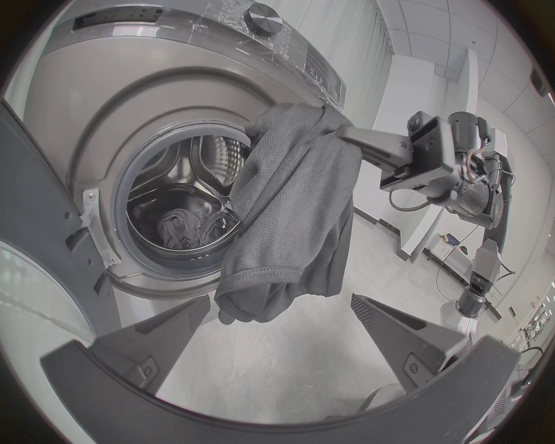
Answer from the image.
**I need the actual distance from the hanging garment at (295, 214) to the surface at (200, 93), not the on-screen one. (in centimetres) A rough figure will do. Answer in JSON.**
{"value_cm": 20}

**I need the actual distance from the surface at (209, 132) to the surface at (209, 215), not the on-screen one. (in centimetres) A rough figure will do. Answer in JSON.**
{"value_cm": 40}

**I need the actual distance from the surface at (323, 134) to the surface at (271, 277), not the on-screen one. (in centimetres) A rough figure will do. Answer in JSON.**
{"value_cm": 13}

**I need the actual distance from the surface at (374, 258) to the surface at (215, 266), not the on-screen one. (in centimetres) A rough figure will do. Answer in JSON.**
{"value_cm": 147}

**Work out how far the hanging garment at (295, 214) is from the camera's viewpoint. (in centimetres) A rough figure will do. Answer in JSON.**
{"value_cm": 12}

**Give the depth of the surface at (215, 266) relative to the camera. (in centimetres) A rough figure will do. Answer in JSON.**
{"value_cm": 35}

